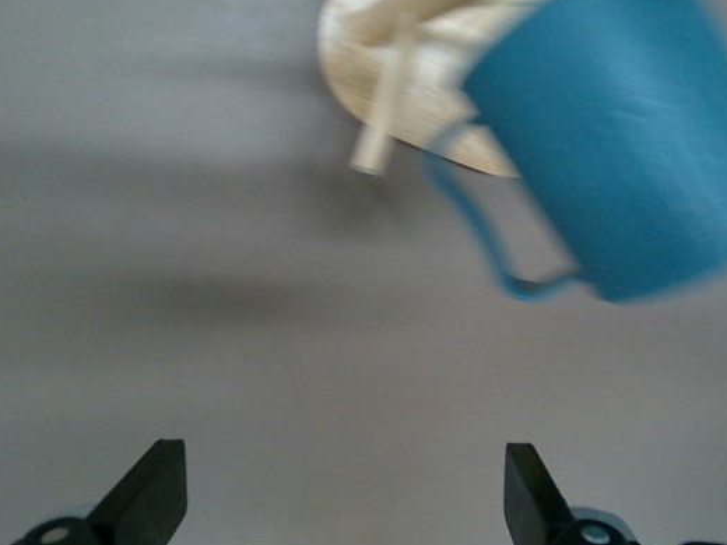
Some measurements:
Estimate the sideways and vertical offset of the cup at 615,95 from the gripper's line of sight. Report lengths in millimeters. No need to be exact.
77 millimeters right; 106 millimeters up
